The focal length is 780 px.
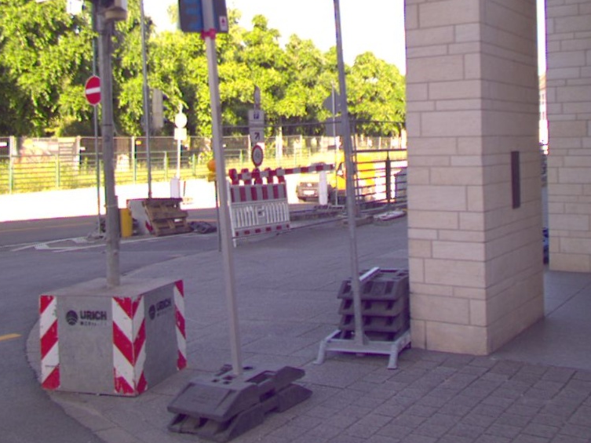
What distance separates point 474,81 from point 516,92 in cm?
65

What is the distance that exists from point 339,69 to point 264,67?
14.5 meters

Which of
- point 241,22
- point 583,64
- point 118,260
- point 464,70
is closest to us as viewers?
point 241,22

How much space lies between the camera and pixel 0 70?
120 ft

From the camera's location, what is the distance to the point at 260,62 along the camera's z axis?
168 feet

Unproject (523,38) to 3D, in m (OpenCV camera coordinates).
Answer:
(1.71, -1.34, 5.83)

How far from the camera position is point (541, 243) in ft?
20.4

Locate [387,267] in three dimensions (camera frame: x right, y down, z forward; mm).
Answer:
(1180, 565, 10245)

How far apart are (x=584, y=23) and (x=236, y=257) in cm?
620

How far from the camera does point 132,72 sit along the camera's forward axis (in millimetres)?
39673

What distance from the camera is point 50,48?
35.5 m

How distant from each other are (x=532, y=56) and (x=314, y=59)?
53.0 m

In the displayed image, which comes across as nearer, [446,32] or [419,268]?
[446,32]

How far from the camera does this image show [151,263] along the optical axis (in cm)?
1190

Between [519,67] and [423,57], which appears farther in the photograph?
[519,67]

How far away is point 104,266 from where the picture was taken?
38.5 feet

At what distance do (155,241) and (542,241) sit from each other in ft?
38.0

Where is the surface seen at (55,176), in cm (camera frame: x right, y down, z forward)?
(-835, -154, 2703)

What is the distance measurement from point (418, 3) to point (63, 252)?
10.8 m

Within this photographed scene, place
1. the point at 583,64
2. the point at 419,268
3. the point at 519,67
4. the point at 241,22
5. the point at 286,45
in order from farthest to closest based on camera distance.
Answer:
the point at 286,45 > the point at 419,268 > the point at 583,64 > the point at 519,67 > the point at 241,22

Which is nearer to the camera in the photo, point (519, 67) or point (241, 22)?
point (241, 22)

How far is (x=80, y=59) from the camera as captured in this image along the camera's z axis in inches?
1348

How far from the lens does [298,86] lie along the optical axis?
54340mm
